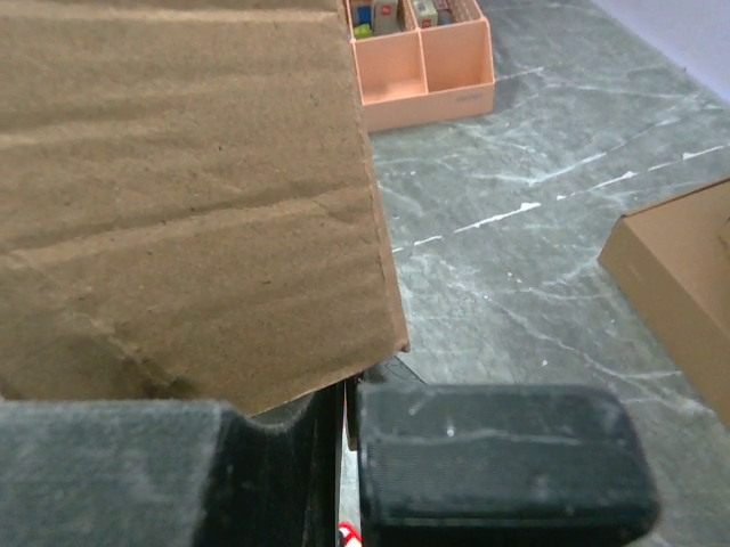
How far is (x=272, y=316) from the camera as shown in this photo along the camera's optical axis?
74 mm

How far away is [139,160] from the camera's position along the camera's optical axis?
0.061 meters

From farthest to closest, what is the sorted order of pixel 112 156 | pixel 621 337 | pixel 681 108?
pixel 681 108 → pixel 621 337 → pixel 112 156

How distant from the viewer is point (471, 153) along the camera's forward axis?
53.4cm

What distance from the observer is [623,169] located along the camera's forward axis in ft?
1.617

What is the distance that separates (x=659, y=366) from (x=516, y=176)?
245mm

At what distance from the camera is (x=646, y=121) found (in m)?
0.532

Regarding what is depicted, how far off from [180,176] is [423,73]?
0.547 meters

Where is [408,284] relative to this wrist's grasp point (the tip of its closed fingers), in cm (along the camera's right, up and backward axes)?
(3.8, 0.3, -29.0)

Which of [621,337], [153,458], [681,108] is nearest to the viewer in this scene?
[153,458]

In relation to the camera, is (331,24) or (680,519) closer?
(331,24)

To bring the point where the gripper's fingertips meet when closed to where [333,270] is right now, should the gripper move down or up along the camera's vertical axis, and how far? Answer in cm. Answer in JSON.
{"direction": "up", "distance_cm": 1.7}

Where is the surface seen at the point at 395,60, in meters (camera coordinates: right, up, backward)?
(0.027, 0.263, -0.562)

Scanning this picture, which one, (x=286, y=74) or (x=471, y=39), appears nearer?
(x=286, y=74)

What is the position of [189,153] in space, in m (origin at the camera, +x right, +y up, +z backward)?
(-0.026, 0.017, -0.064)

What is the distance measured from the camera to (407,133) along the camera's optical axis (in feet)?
1.865

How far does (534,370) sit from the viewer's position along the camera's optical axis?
37.6 centimetres

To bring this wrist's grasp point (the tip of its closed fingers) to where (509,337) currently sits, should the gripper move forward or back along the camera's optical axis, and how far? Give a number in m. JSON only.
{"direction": "forward", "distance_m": 0.246}

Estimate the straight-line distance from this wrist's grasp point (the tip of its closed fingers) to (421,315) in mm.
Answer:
274

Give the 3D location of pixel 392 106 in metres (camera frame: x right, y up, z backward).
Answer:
(0.024, 0.201, -0.551)

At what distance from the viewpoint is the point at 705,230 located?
0.363m

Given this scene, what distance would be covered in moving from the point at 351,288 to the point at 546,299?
37.3 centimetres

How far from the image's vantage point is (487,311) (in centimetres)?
41.3

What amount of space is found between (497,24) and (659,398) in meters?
0.593

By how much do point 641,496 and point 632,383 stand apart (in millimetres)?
391

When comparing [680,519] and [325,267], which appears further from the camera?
[680,519]

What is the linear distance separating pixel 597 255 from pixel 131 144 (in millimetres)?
448
